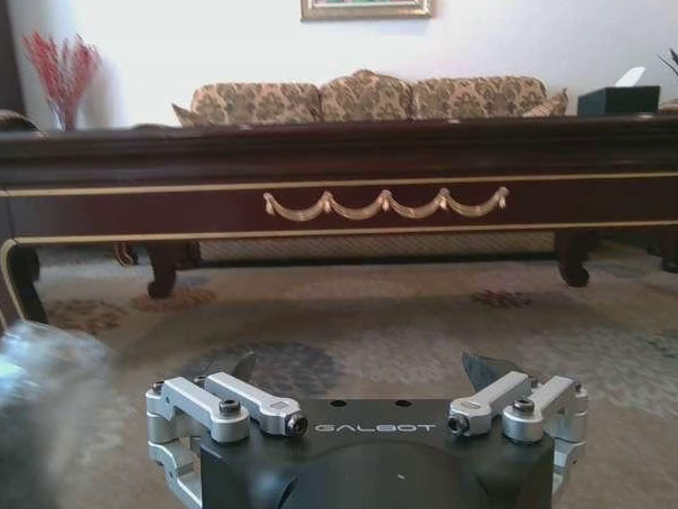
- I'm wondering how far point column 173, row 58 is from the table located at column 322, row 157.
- 2445 mm
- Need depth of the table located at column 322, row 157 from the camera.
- 808 mm
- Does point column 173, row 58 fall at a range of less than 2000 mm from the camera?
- no
